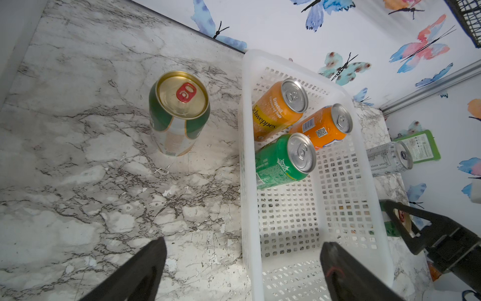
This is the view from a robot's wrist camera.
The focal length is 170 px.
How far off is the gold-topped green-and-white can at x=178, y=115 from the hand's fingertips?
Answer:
about 13.1 cm
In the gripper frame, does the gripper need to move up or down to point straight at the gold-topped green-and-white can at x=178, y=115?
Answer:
up
